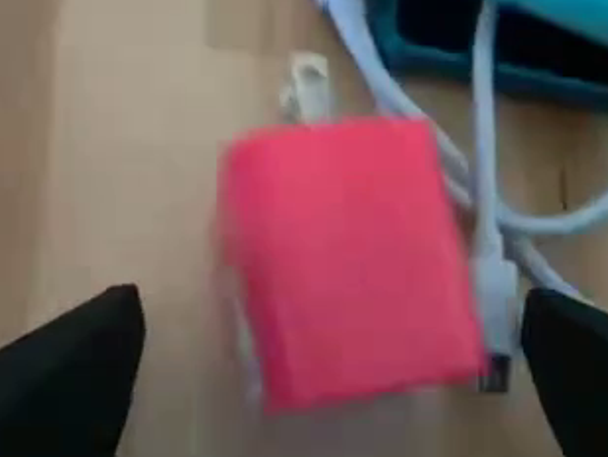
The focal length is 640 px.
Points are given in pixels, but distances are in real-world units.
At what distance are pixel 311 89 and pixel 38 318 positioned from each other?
0.236 ft

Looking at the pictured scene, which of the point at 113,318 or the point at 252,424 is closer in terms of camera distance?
the point at 113,318

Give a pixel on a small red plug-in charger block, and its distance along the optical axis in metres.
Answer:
[351,259], 0.096 metres

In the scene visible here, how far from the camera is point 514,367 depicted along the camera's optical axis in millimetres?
129

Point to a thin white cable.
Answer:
(575, 221)

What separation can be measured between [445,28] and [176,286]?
0.079 metres

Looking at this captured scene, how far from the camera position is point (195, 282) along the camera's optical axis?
122mm

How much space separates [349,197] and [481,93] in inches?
1.96

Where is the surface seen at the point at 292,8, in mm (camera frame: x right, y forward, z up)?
(-3, 145, 50)

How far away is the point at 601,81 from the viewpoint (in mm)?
141

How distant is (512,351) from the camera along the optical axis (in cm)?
12.7

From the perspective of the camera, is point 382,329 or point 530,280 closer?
point 382,329

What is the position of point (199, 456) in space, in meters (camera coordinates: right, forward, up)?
(-0.018, 0.113, -0.040)

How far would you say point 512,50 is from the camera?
138 mm

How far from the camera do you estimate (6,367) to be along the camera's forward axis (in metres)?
0.073

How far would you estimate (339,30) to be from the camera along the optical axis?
0.146 metres

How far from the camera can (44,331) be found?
83 mm

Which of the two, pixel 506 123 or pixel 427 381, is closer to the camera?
pixel 427 381

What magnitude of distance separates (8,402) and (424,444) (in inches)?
3.16
